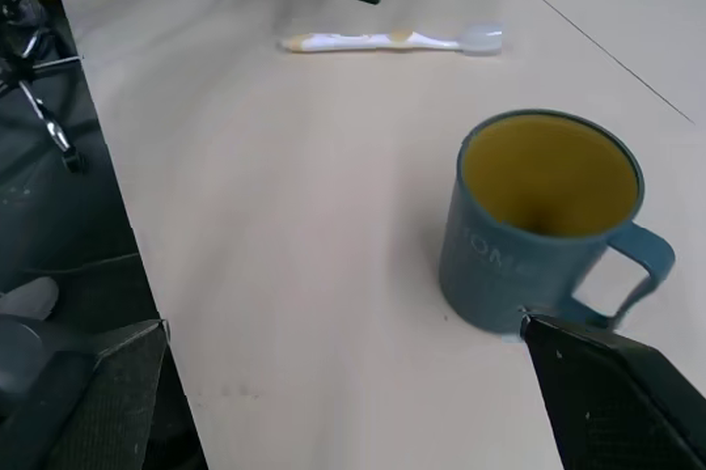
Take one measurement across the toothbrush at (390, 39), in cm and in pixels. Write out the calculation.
Actual size ≈ 18.4 cm
Opposite edges: (283, 39), (501, 39)
Apparent size = 501 - 283 = 218 px
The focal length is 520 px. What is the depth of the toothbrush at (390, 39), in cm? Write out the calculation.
Depth = focal length * actual size / apparent size = 520 * 18.4 / 218 = 43.9 cm
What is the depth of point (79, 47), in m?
0.459
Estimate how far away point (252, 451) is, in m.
0.265
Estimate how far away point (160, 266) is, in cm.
32.9
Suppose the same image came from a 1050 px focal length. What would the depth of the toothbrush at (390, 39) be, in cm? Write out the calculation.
Depth = focal length * actual size / apparent size = 1050 * 18.4 / 218 = 88.6 cm
